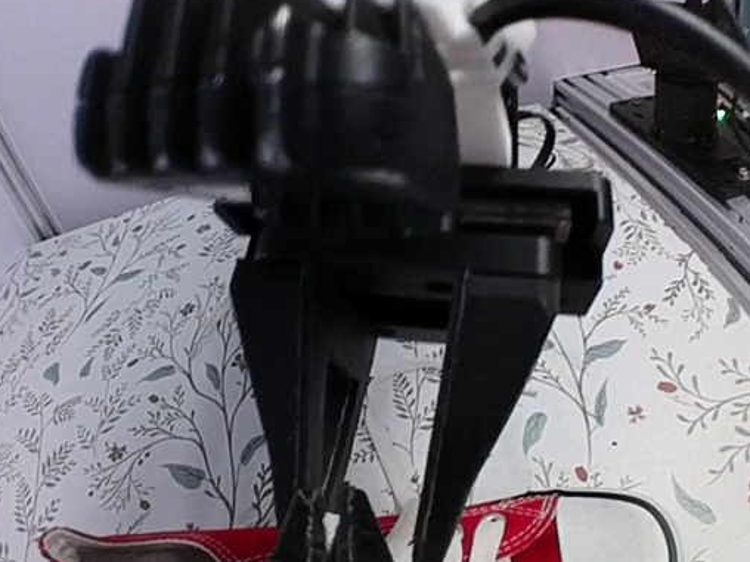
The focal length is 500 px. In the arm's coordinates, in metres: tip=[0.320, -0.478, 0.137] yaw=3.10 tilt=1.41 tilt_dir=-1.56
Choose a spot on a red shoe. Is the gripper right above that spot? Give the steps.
Red shoe: pixel (538, 553)
Going straight down, the gripper lands at: (330, 510)
Gap right in the image: about 0.051 m
Gap up in the image: about 0.012 m (measured parallel to the ground, though from here the point appears below the landing spot)
Image right, in the arm's axes = (cos(yaw), sin(yaw)) = (cos(3.10), sin(3.10)) = (-0.999, 0.042)
Image up, in the arm's axes = (-sin(yaw), cos(yaw)) = (-0.042, -0.999)
Move = gap right * image right + gap up * image up = 0.051 * (-0.999, 0.042) + 0.012 * (-0.042, -0.999) = (-0.051, -0.010) m
Target = tip + move = (0.320, -0.478) + (-0.051, -0.010) = (0.269, -0.488) m
Distance to move = sqrt((-0.051)^2 + (-0.010)^2) = 0.052 m
Lined up (within 0.02 m)? 0.052 >= 0.02, so no
